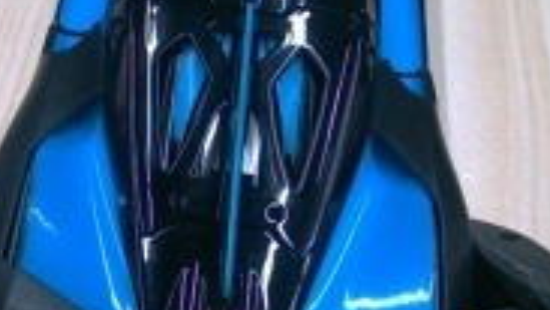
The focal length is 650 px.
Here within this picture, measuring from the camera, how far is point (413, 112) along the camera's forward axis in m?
0.09

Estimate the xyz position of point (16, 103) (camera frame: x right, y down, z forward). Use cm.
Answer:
(-5.1, -1.0, 12.4)

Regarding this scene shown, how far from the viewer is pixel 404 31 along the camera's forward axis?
0.10m

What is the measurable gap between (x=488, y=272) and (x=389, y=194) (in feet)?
0.05

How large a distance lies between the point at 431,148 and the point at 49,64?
51mm

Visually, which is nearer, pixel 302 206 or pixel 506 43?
pixel 302 206

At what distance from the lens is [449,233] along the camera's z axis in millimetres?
81

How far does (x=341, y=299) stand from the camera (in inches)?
2.90

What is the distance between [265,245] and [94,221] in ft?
0.07

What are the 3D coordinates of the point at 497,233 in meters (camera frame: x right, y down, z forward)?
(0.028, 0.011, 0.091)

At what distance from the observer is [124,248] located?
0.238 ft

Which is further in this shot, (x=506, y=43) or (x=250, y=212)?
(x=506, y=43)

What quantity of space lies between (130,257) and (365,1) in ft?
0.16

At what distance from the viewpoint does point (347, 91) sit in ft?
0.28

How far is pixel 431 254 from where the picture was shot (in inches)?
3.09

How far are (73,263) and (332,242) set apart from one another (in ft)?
0.10

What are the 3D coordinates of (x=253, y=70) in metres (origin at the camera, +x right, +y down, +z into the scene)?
(-0.003, -0.010, 0.084)

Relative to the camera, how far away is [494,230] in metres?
0.09

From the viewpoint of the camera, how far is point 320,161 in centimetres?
8.1

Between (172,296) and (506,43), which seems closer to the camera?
(172,296)
